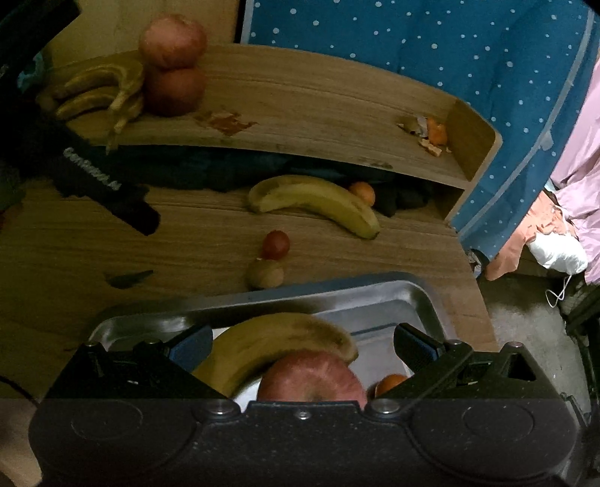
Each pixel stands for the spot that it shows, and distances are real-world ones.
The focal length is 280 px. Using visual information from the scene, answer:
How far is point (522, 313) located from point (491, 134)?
4.907ft

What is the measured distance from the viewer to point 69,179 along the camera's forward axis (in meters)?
0.095

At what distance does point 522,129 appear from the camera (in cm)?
27.0

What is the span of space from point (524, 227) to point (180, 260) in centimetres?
123.9

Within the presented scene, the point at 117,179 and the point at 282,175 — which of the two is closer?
the point at 117,179

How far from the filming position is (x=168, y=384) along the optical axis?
6.3 centimetres

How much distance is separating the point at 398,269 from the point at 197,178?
229mm

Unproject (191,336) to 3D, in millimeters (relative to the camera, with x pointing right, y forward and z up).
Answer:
(-45, 103, -31)

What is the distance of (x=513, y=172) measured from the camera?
32.6 cm

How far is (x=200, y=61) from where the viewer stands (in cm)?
25.4

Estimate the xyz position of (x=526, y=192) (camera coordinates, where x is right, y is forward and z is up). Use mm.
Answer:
(360, 336, 105)

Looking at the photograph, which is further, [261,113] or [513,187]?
[513,187]

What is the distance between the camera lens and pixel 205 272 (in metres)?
0.229

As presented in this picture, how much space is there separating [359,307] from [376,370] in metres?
0.056

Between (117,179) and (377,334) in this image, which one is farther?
(377,334)

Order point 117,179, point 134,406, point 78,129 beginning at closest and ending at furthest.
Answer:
point 134,406 < point 117,179 < point 78,129

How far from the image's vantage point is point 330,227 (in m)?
0.286

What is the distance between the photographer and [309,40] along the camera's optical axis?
0.253 m

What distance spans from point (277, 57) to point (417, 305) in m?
0.307

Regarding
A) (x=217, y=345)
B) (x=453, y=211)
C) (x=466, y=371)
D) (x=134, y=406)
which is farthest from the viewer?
(x=453, y=211)

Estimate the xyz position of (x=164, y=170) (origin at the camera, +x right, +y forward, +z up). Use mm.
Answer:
(-147, 263, 94)

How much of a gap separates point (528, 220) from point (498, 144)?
1.068m

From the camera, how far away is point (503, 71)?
232mm
